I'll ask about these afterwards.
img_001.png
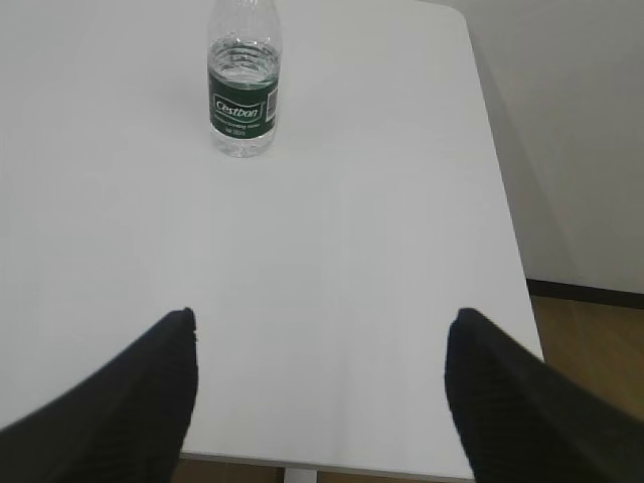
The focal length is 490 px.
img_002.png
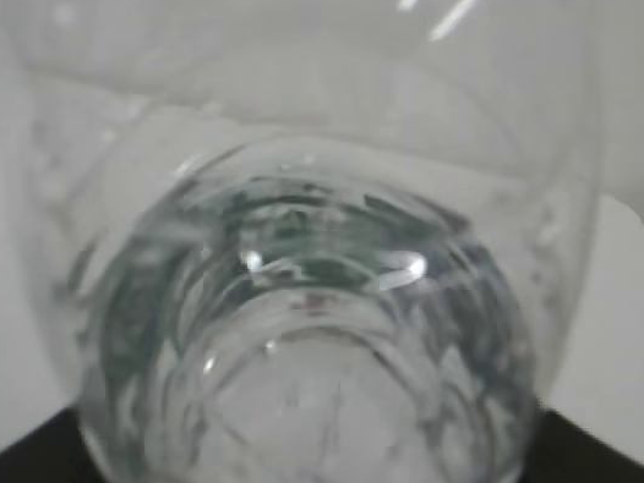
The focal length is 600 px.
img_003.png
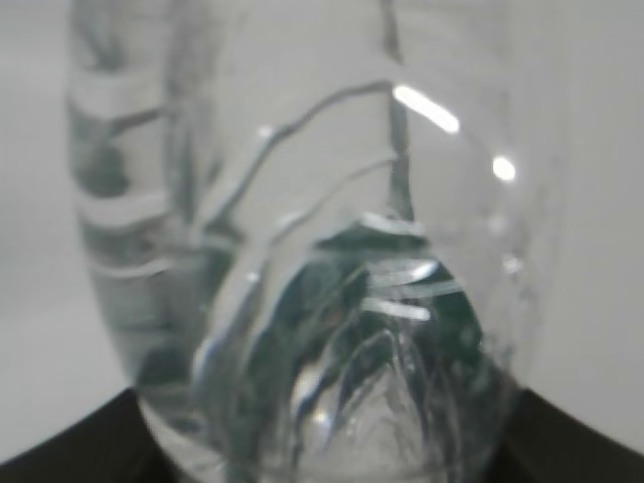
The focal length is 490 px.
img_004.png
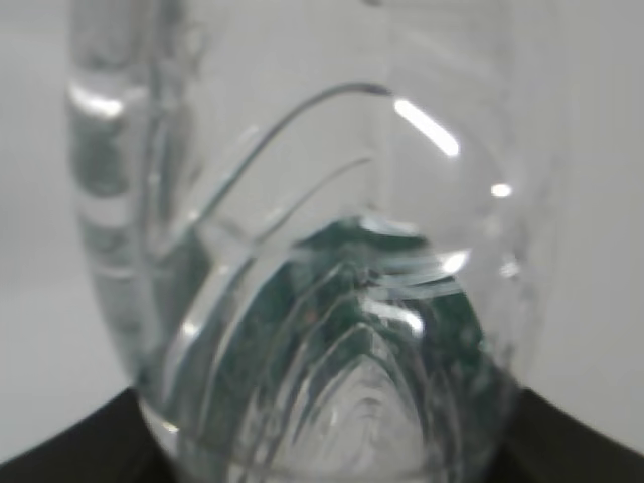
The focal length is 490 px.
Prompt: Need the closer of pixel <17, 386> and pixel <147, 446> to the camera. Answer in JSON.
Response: {"estimate": "pixel <147, 446>"}

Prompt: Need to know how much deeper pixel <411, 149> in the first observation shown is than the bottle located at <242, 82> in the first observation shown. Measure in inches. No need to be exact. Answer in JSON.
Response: {"estimate_in": 4}

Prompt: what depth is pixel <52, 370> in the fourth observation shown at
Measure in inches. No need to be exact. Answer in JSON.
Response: {"estimate_in": 14}

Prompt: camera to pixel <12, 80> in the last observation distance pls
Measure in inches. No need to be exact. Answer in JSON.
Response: {"estimate_in": 10}

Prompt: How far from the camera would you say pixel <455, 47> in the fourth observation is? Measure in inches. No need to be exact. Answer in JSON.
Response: {"estimate_in": 14}

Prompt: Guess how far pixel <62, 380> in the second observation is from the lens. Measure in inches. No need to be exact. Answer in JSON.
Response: {"estimate_in": 12}

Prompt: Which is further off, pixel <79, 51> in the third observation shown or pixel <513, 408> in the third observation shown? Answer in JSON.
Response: {"estimate": "pixel <79, 51> in the third observation shown"}

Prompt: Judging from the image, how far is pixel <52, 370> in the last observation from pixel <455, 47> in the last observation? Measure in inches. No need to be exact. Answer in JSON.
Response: {"estimate_in": 14}

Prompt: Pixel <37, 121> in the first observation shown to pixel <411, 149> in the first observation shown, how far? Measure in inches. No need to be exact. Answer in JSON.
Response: {"estimate_in": 14}

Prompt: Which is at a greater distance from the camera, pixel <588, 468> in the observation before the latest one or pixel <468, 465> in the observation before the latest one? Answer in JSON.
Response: {"estimate": "pixel <468, 465> in the observation before the latest one"}

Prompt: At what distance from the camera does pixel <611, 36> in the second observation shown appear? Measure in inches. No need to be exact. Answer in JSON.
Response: {"estimate_in": 18}

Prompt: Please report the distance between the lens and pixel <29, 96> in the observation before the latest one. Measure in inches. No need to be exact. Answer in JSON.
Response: {"estimate_in": 11}

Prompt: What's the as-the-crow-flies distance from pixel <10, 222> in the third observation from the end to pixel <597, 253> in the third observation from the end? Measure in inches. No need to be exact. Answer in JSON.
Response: {"estimate_in": 17}

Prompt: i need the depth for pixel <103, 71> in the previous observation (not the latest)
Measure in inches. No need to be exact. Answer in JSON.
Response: {"estimate_in": 12}

